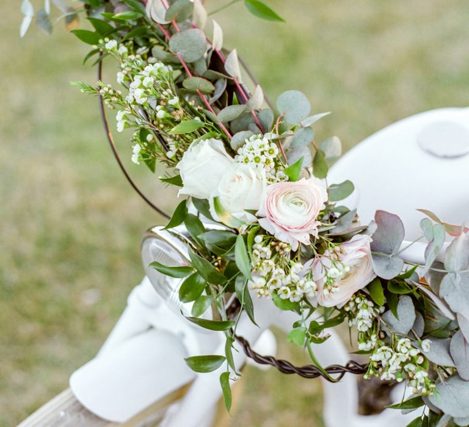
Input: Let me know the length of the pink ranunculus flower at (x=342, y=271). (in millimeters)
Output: 64
